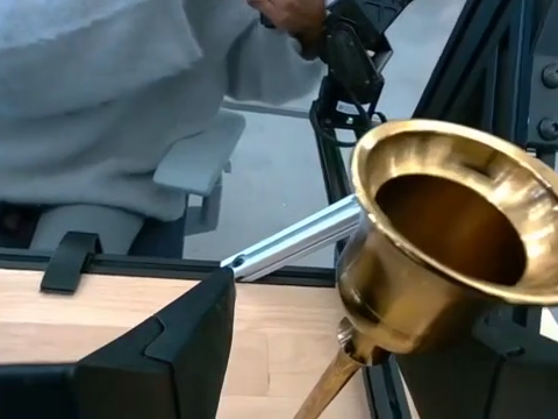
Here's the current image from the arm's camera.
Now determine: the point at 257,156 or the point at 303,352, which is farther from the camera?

the point at 257,156

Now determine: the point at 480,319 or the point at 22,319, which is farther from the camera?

the point at 22,319

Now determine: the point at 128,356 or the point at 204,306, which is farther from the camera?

the point at 204,306

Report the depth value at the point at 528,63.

15.3 centimetres

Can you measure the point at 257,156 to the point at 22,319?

105.6 centimetres

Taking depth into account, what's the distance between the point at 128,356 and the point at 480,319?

5.9 centimetres

